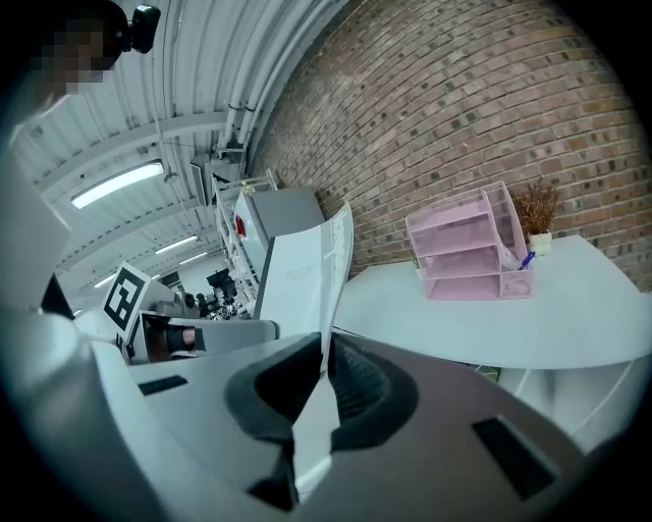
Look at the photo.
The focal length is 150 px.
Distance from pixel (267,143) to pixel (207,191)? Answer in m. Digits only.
1.46

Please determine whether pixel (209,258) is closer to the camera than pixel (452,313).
nope

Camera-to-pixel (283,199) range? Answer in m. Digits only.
0.98

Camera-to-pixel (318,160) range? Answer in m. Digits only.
1.05

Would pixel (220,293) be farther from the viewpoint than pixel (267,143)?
yep

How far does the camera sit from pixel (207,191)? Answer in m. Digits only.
2.06

